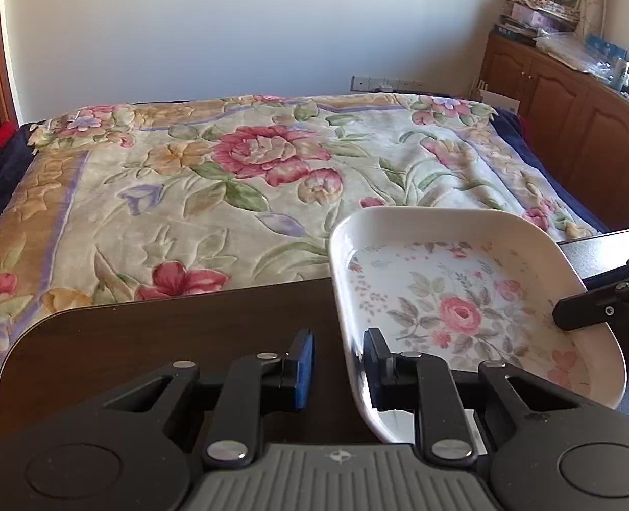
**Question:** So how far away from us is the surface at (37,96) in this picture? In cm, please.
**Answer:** 130.3 centimeters

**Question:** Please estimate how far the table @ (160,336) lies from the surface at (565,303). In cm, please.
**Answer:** 19.3 centimeters

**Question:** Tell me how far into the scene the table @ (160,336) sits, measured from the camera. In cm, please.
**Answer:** 15.7 centimeters

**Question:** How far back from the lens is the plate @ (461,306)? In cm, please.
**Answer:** 17.7 centimeters

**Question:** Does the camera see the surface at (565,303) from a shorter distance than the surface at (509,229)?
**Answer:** yes

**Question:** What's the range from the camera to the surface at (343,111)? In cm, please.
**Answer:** 98.4 centimeters

